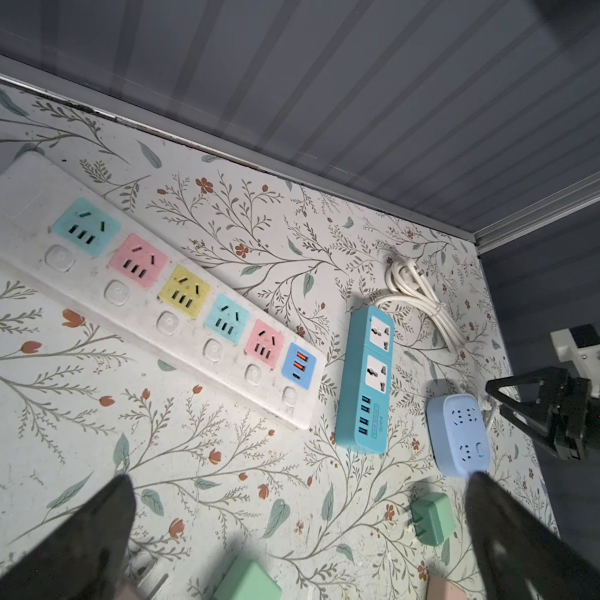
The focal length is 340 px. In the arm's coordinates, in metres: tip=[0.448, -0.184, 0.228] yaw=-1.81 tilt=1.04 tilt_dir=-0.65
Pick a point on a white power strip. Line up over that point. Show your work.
White power strip: at (37, 221)
Going straight down, the gripper lands at: (135, 482)
Error right in the picture ≈ -0.101 m
Error up in the picture ≈ 0.156 m
Picture right, in the arm's axes = (cos(yaw), sin(yaw)) = (cos(-1.81), sin(-1.81)) = (-0.237, -0.972)
Picture up, in the arm's axes = (-sin(yaw), cos(yaw)) = (0.972, -0.237)
Move = error right · picture right + error up · picture up = -0.101 · (-0.237, -0.972) + 0.156 · (0.972, -0.237) = (0.176, 0.061) m
New position = tip + move = (0.448, -0.184) + (0.176, 0.061) = (0.624, -0.123) m
Distance to move = √(0.176² + 0.061²) = 0.186 m
Lined up before moving (within 0.02 m)? 0.186 ≥ 0.02, so no
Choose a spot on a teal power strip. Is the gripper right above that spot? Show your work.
Teal power strip: at (367, 373)
Going straight down, the gripper lands at: (135, 482)
Error right in the picture ≈ 0.221 m
Error up in the picture ≈ 0.099 m
Picture right, in the arm's axes = (cos(yaw), sin(yaw)) = (cos(-1.81), sin(-1.81)) = (-0.237, -0.972)
Picture up, in the arm's axes = (-sin(yaw), cos(yaw)) = (0.972, -0.237)
Move = error right · picture right + error up · picture up = 0.221 · (-0.237, -0.972) + 0.099 · (0.972, -0.237) = (0.044, -0.238) m
New position = tip + move = (0.448, -0.184) + (0.044, -0.238) = (0.492, -0.422) m
Distance to move = √(0.044² + (-0.238)²) = 0.242 m
Lined up (within 0.02 m)? 0.242 ≥ 0.02, so no
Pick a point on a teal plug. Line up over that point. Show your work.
Teal plug: at (434, 521)
Going straight down, the gripper lands at: (135, 482)
Error right in the picture ≈ 0.318 m
Error up in the picture ≈ -0.044 m
Picture right, in the arm's axes = (cos(yaw), sin(yaw)) = (cos(-1.81), sin(-1.81)) = (-0.237, -0.972)
Picture up, in the arm's axes = (-sin(yaw), cos(yaw)) = (0.972, -0.237)
Move = error right · picture right + error up · picture up = 0.318 · (-0.237, -0.972) + (-0.044) · (0.972, -0.237) = (-0.118, -0.299) m
New position = tip + move = (0.448, -0.184) + (-0.118, -0.299) = (0.330, -0.483) m
Distance to move = √((-0.118)² + (-0.299)²) = 0.321 m
Lined up before moving (within 0.02 m)? 0.321 ≥ 0.02, so no
